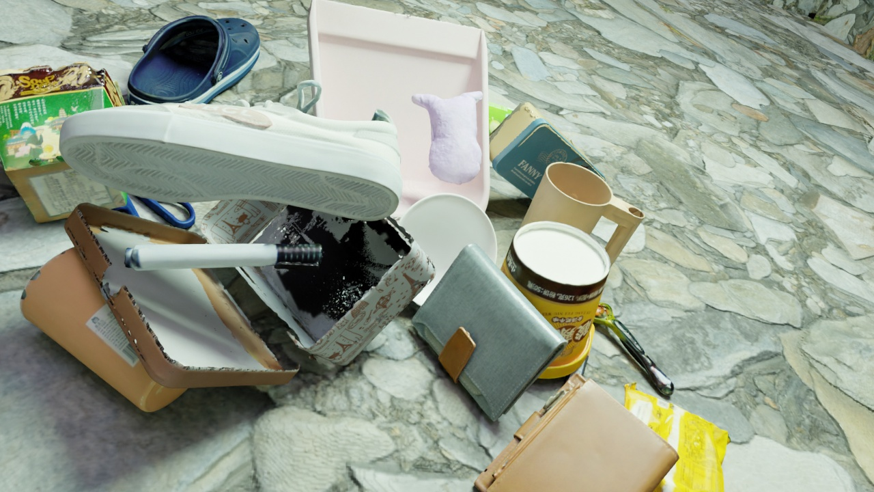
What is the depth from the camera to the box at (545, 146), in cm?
79.7
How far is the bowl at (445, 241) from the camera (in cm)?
65.4
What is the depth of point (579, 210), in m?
0.709
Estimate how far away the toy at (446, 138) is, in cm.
70.2
